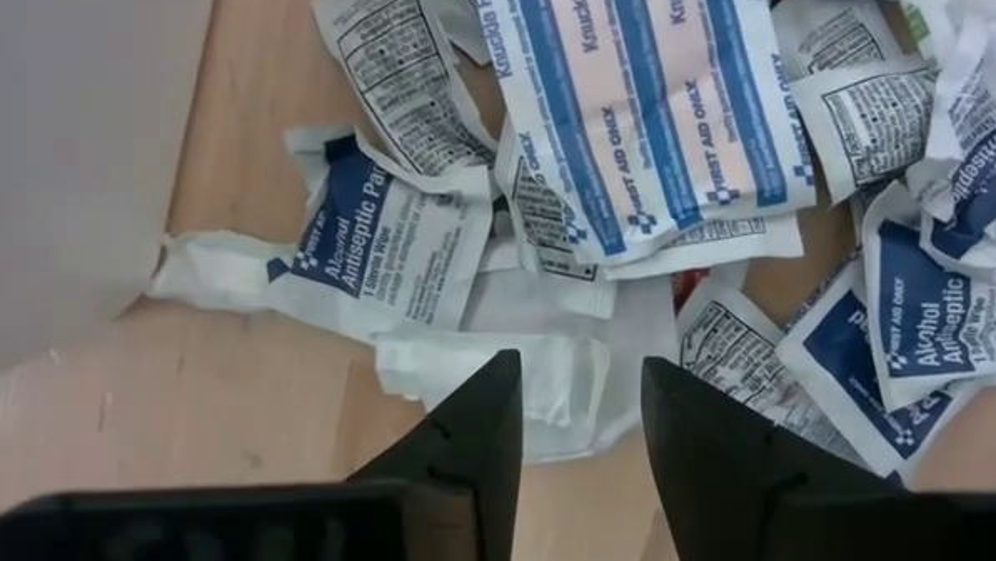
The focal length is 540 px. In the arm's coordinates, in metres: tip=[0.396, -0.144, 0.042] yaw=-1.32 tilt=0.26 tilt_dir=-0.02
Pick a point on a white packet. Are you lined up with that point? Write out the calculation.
White packet: at (561, 353)
Spot straight below the gripper: (576, 358)
Gap right in the picture ~ -0.004 m
Gap up in the picture ~ 0.002 m
Picture right, in the arm's axes = (cos(yaw), sin(yaw)) = (cos(-1.32), sin(-1.32)) = (0.248, -0.969)
Picture up, in the arm's axes = (-sin(yaw), cos(yaw)) = (0.969, 0.248)
Move = gap right * picture right + gap up * picture up = -0.004 * (0.248, -0.969) + 0.002 * (0.969, 0.248) = (0.001, 0.004) m
New position = tip + move = (0.396, -0.144) + (0.001, 0.004) = (0.397, -0.140) m
Distance to move = sqrt(0.001**2 + 0.004**2) = 0.004 m
Lined up (within 0.02 m)? 0.004 < 0.02, so yes
